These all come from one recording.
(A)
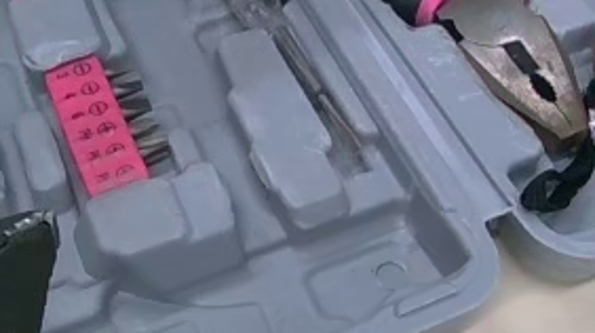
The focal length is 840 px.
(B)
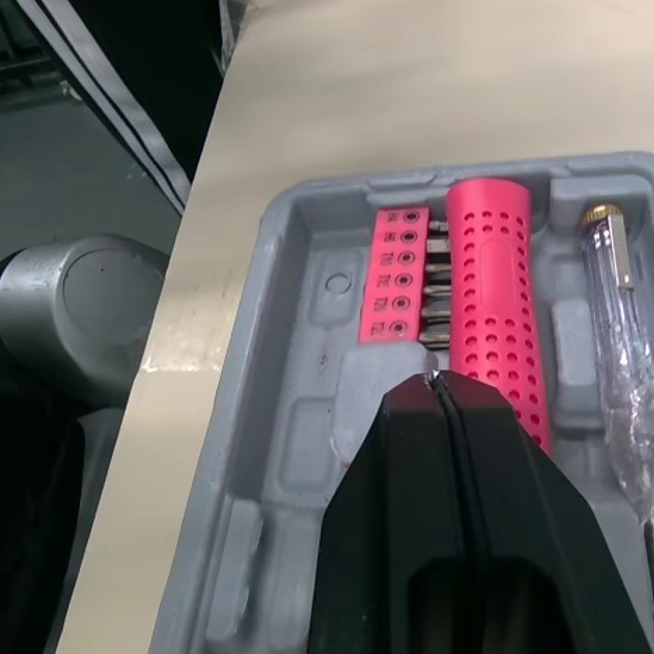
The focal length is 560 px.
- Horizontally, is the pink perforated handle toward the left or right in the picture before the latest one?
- Left.
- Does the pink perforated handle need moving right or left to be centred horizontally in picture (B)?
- Left.
